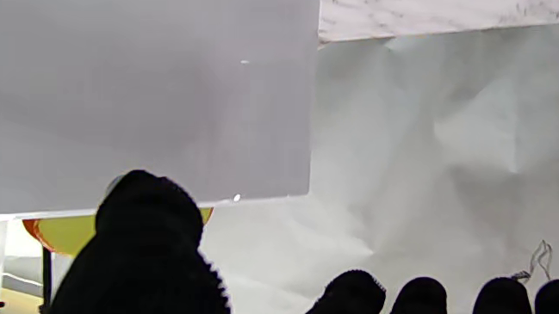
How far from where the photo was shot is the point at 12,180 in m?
0.23

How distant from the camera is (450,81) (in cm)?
83.5

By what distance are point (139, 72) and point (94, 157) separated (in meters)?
0.04

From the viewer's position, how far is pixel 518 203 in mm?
734

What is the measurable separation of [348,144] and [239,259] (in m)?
0.31

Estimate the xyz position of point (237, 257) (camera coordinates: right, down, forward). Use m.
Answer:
(-0.074, 0.194, 0.974)

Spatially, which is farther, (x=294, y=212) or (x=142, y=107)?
(x=294, y=212)

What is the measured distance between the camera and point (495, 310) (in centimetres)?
11.7

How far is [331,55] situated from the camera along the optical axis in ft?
2.87

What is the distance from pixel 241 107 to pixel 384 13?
0.25 m

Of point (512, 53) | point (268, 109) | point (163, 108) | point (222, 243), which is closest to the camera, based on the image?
point (163, 108)

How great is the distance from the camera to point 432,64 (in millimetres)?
848

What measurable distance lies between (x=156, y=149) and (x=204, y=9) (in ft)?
0.25

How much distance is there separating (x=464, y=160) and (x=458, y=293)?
9.08 inches

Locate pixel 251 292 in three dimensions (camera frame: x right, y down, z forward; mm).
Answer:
(-48, 264, 981)

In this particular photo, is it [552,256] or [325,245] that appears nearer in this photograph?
[552,256]

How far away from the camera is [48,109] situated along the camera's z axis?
0.761ft

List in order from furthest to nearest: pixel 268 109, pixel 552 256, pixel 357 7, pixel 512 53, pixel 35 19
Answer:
pixel 512 53 > pixel 552 256 > pixel 357 7 > pixel 268 109 > pixel 35 19

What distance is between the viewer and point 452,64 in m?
0.83

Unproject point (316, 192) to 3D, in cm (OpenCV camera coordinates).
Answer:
(7.5, 6.7, 91.3)

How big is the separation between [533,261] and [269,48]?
0.63 meters

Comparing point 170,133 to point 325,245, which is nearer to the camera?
point 170,133

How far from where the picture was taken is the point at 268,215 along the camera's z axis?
0.94m
